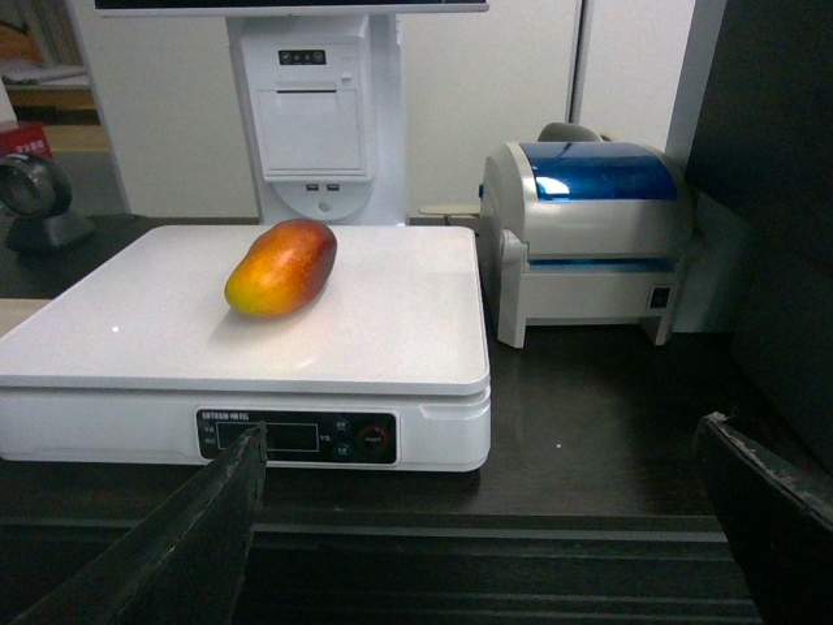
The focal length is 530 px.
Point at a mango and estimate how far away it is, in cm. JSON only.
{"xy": [283, 270], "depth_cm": 37.7}
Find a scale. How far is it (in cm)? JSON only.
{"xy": [392, 319], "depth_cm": 40.1}
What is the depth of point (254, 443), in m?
0.096
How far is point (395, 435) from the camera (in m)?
0.345
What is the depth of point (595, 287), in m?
0.486
